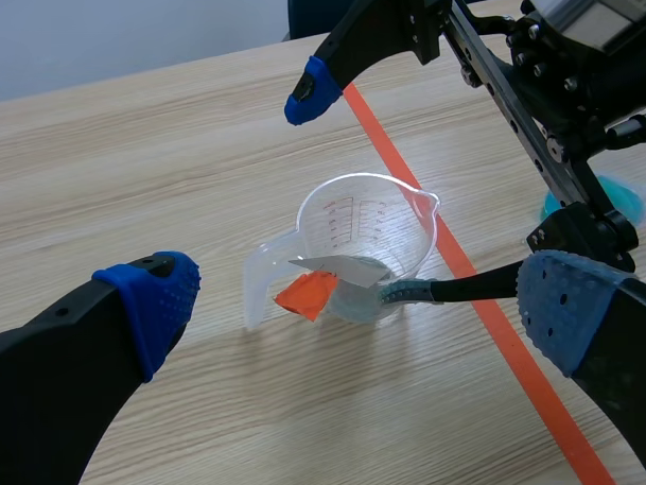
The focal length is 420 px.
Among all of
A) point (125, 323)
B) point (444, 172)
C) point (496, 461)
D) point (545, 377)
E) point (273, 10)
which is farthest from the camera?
point (273, 10)

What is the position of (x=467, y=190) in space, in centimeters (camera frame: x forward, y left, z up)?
(40.9, -14.2, 5.1)

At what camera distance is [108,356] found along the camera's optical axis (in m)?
0.082

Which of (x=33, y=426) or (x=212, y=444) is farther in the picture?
(x=212, y=444)

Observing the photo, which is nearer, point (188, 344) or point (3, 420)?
point (3, 420)

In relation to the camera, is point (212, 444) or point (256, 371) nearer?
point (212, 444)

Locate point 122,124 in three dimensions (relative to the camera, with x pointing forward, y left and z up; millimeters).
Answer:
(482, 231, 136)

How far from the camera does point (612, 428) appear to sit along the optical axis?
0.916 ft

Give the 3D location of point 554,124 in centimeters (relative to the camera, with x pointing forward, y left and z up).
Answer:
(17.4, -9.7, 4.9)

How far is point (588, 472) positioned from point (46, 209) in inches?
19.82

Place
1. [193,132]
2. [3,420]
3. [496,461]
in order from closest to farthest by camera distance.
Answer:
[3,420]
[496,461]
[193,132]

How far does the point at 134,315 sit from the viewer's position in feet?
0.287

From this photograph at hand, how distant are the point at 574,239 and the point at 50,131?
0.536 m

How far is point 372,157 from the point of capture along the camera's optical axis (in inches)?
17.29

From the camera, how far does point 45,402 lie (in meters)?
0.068

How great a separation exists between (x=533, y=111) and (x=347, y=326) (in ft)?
0.681

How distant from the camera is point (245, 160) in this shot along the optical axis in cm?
44.2

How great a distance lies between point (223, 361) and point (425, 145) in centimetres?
29.9

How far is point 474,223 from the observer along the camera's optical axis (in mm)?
385

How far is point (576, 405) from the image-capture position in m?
0.290

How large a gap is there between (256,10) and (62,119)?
2.924 feet

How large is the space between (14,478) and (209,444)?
245 millimetres

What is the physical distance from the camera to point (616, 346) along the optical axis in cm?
8.1
